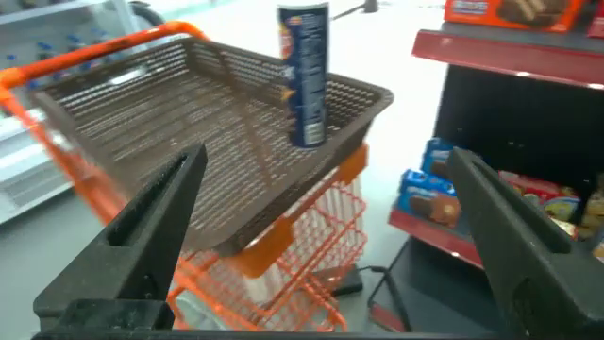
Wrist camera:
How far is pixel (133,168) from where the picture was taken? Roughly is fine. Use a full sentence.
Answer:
The distance from the camera to pixel (133,168) comes out to 466 millimetres.
